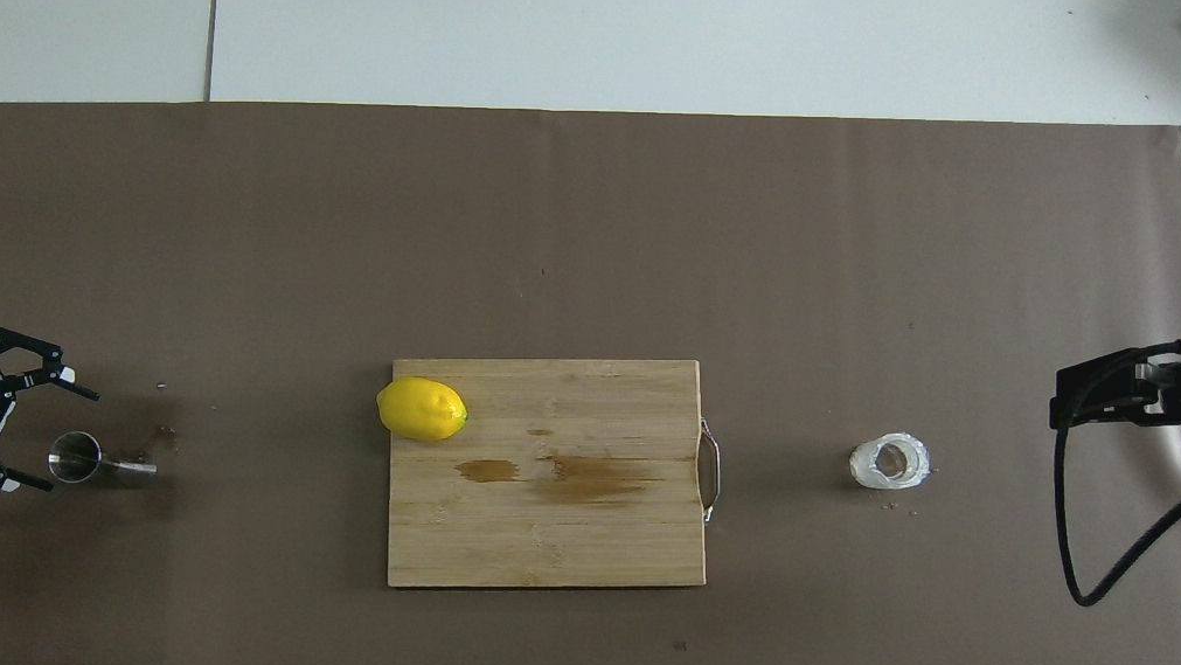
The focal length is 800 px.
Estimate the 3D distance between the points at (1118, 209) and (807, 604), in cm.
58.7
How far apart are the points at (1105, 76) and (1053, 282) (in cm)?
26.6
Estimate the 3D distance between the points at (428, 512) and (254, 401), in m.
0.232
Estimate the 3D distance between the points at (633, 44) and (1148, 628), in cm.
86.3
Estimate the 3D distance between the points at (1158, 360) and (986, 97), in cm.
35.6
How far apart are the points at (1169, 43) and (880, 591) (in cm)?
75.5
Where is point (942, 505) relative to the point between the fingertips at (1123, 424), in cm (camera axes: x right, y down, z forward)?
5.0, 9.1, 34.0
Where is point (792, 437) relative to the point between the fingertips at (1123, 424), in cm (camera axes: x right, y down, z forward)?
-10.9, 1.7, 35.1
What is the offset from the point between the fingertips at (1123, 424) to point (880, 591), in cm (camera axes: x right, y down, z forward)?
-2.5, 18.1, 32.3
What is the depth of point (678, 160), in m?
0.927
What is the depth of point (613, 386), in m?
0.869
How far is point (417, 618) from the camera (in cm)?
85.0
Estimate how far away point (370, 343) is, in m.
0.890
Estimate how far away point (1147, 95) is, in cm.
94.2
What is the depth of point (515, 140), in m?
0.926
